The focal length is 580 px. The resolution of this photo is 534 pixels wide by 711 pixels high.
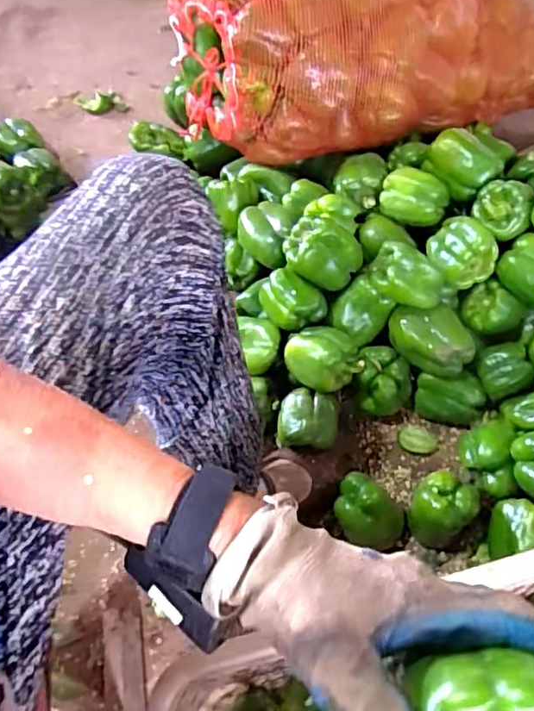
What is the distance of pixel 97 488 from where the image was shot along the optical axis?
1.013ft

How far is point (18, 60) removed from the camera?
4.537 ft

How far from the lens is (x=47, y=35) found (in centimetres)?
133.6

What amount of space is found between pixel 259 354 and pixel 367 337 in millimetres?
156

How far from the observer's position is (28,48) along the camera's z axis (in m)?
1.353

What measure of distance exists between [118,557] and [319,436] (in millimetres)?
287

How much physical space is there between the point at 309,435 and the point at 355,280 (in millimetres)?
219

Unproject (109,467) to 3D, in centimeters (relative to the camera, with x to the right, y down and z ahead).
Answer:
(-8.0, 5.6, 31.0)

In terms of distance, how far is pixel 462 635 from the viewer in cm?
27.0

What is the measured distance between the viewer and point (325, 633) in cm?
25.7

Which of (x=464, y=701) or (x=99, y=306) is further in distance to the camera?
(x=99, y=306)

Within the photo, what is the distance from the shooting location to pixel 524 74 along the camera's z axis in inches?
40.25

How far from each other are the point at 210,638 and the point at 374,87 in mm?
777

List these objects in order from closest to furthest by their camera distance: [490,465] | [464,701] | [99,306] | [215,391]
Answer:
[464,701], [99,306], [215,391], [490,465]

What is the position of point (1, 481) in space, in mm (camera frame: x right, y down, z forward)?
(-139, 65, 321)

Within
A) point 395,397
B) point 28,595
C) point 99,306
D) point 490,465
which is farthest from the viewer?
point 395,397

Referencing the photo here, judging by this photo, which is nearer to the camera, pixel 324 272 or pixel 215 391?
pixel 215 391

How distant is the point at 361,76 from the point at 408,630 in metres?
0.771

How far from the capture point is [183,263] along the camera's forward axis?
47.2cm

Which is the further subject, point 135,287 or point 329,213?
point 329,213

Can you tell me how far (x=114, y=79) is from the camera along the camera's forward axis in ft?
4.188

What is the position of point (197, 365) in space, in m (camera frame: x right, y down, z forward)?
(-0.064, 0.008, 0.550)

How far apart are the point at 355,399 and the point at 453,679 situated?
1.840 ft
